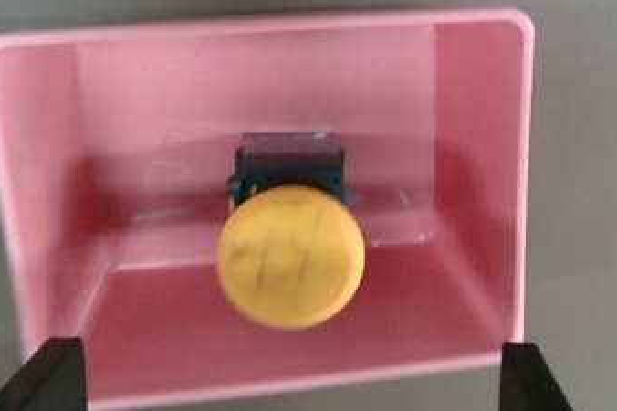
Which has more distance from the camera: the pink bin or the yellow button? The pink bin, by depth.
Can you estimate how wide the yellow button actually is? Close to 3.8 cm.
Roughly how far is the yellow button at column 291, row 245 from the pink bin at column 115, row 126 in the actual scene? I'd say 9.8 cm.
